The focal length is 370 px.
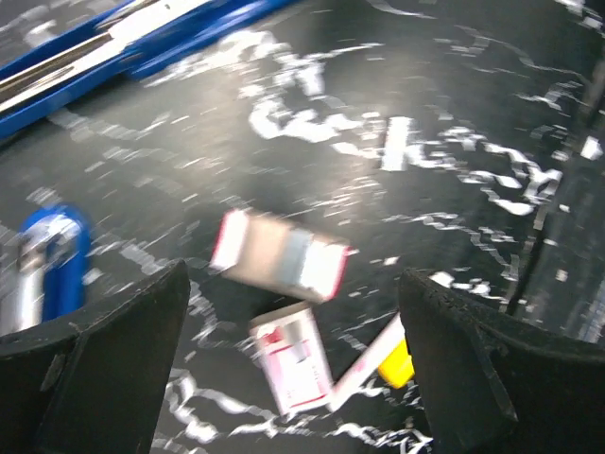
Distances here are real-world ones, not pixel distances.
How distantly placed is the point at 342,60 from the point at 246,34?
0.202ft

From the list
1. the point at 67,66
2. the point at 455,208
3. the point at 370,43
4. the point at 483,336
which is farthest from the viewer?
the point at 455,208

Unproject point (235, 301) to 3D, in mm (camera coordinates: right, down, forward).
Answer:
(-40, 48, 247)

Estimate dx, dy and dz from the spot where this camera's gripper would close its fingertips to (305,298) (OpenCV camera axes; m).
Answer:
(0.009, 0.028, 0.103)

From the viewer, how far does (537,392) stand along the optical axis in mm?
62

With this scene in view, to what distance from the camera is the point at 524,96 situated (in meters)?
0.25

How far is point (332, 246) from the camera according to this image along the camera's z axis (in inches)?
9.51

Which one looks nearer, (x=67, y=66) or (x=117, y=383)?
(x=117, y=383)

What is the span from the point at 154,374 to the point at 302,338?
137 millimetres

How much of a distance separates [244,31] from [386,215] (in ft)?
0.48

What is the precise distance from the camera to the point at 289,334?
0.24 m

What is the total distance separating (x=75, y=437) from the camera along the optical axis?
76 mm

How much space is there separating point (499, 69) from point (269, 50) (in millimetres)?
154

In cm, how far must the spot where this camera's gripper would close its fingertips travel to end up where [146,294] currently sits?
5.8

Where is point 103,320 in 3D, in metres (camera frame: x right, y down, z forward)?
(-0.046, 0.022, 0.089)

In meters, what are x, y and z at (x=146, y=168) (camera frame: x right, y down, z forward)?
(-0.092, -0.037, 0.228)

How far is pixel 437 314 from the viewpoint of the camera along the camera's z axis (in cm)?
10.6

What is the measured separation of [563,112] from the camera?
0.843 ft

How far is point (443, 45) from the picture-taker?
240 millimetres

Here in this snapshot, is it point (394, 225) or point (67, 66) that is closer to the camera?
point (67, 66)

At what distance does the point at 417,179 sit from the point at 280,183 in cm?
9.3

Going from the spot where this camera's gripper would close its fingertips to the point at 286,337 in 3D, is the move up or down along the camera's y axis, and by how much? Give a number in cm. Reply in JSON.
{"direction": "down", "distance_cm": 5.0}

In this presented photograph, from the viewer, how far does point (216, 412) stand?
0.26m

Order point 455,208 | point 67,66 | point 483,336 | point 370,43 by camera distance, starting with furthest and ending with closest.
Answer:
point 455,208 → point 370,43 → point 67,66 → point 483,336

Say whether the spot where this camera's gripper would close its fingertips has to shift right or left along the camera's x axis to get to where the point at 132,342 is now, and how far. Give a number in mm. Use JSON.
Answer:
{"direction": "left", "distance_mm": 42}

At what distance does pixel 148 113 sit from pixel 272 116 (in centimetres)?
7.5

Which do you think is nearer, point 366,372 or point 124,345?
point 124,345
